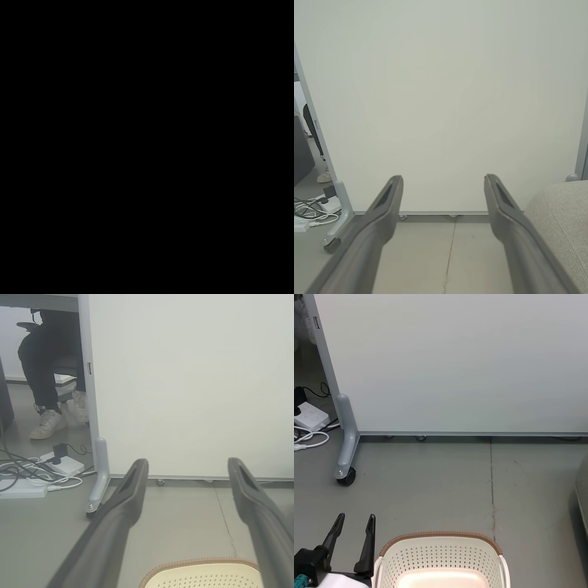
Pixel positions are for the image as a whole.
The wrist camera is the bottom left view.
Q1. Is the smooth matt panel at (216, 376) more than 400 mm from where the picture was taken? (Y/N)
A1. Y

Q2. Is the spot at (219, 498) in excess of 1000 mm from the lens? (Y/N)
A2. N

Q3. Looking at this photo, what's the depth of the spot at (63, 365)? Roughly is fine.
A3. 1221 mm

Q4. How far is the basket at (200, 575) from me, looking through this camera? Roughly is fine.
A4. 428 mm

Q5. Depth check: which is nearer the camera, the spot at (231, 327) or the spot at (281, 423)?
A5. the spot at (231, 327)

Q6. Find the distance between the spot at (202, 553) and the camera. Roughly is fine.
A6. 593 mm

